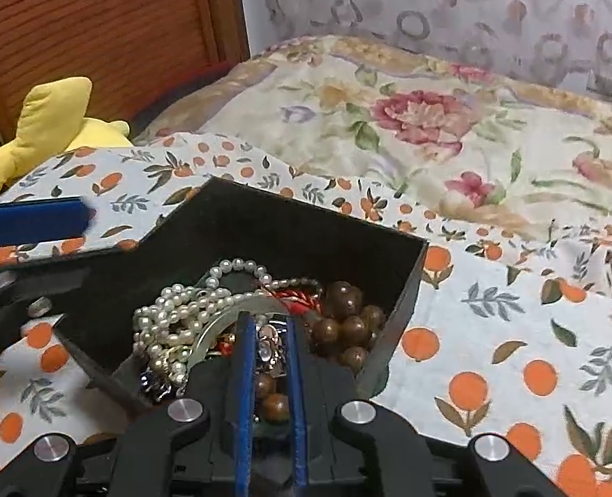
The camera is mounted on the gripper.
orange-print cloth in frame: yes
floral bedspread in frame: yes
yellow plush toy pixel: <49, 128>
